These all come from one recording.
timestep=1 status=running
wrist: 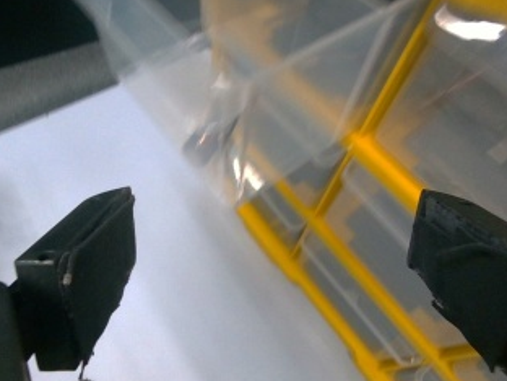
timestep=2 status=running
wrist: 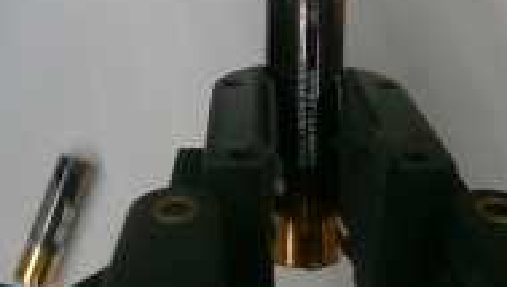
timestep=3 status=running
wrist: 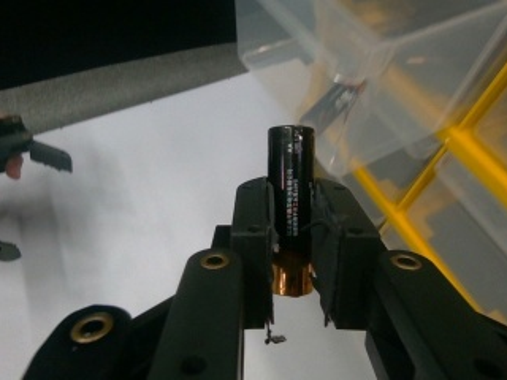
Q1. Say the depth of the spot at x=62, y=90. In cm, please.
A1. 135.6

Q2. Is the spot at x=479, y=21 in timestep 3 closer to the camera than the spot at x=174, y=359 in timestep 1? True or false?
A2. true

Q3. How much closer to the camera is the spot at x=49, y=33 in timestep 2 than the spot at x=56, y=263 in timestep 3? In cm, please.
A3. 12.6

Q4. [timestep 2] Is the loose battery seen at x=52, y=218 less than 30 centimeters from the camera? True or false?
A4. true

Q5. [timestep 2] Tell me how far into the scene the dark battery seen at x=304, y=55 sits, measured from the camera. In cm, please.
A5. 10.1

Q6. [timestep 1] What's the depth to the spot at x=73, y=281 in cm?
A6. 6.3

